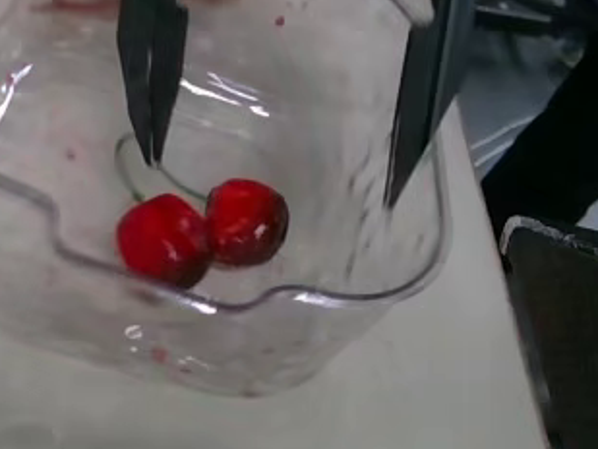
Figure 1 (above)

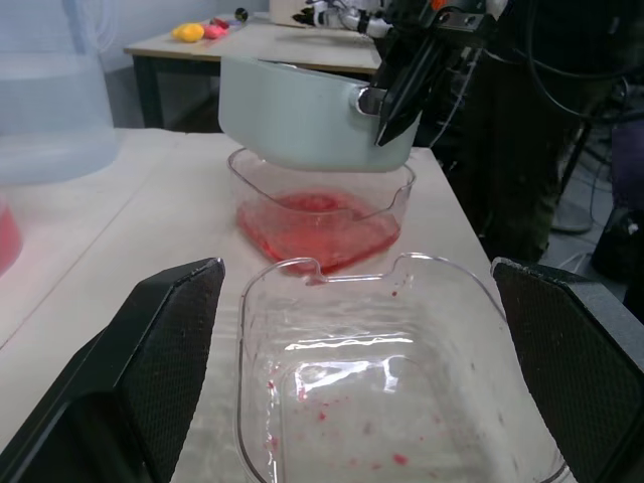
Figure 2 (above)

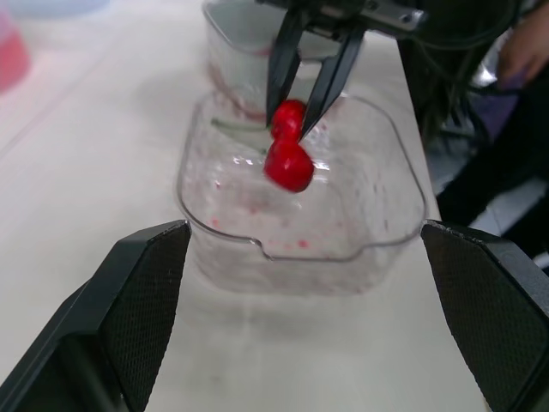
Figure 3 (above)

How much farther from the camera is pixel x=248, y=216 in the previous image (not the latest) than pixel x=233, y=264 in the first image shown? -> 0.111 m.
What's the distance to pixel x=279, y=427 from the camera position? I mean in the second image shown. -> 0.239 m.
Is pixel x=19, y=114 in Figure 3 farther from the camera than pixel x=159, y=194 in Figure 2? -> No.
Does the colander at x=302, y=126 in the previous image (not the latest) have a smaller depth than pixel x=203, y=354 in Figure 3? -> No.
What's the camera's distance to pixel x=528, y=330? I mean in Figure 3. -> 0.060 m.
